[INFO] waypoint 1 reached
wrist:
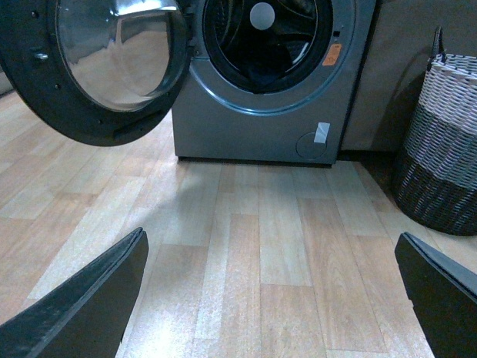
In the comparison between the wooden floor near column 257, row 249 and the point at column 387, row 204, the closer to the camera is the wooden floor near column 257, row 249.
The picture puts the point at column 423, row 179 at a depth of 36.7 inches.
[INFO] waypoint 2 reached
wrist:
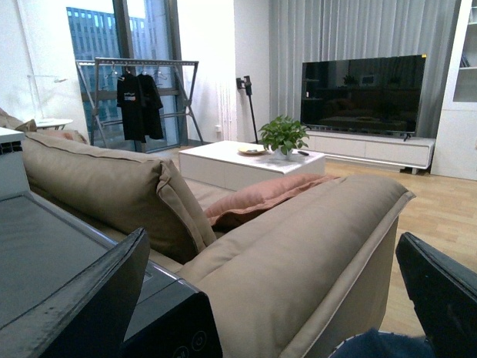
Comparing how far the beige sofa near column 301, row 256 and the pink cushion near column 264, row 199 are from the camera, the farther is the pink cushion.
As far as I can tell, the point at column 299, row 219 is 29.4 inches from the camera.
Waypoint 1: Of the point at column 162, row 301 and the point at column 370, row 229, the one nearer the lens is the point at column 162, row 301.
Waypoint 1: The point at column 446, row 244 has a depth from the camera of 35.5 inches.
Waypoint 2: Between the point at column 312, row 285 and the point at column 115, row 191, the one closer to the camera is the point at column 312, row 285.
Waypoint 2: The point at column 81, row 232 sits 17.8 inches from the camera.
